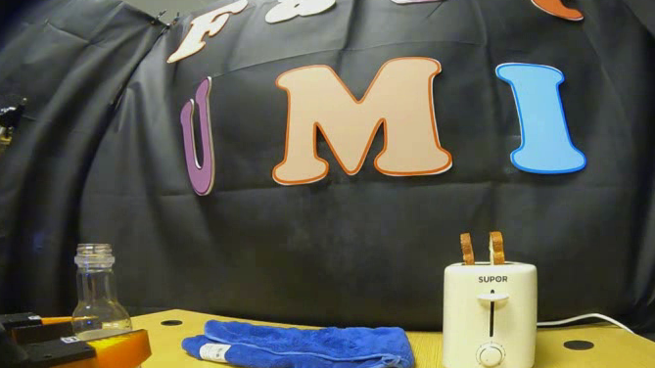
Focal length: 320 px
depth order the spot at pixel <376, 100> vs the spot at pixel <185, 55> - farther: the spot at pixel <185, 55>
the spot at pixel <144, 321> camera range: 25.5 inches
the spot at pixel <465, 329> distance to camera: 13.0 inches
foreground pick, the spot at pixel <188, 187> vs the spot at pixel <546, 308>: the spot at pixel <546, 308>
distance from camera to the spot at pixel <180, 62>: 38.0 inches
